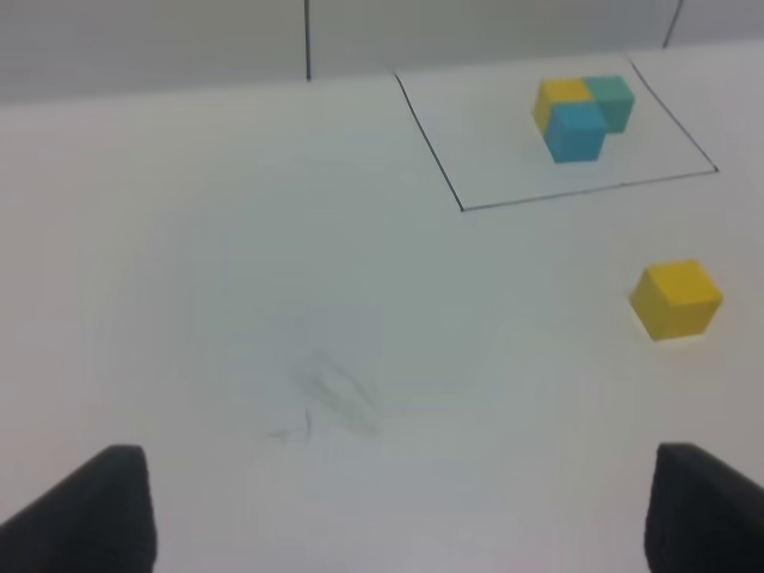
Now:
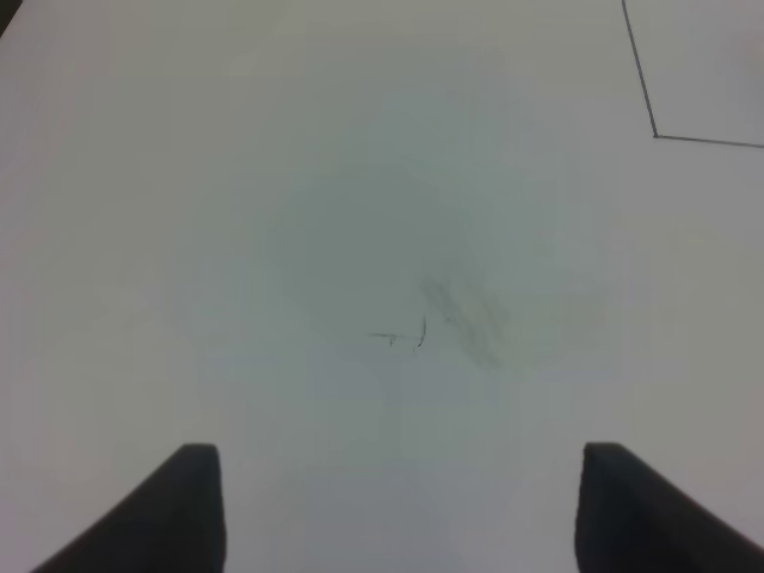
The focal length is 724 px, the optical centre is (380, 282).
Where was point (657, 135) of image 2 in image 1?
[463, 209]
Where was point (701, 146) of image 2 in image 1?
[499, 209]
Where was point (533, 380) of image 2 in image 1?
[409, 436]
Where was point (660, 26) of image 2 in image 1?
[446, 119]
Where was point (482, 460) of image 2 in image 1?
[382, 516]
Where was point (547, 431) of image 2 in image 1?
[430, 476]
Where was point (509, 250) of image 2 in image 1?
[365, 332]
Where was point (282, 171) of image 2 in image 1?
[152, 314]
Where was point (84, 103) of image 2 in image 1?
out of view
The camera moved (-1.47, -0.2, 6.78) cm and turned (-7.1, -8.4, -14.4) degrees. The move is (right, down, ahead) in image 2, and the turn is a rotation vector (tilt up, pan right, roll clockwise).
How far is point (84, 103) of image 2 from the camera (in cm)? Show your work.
In image 1: out of view, so can't triangulate
Estimated depth ≈ 48.2 cm
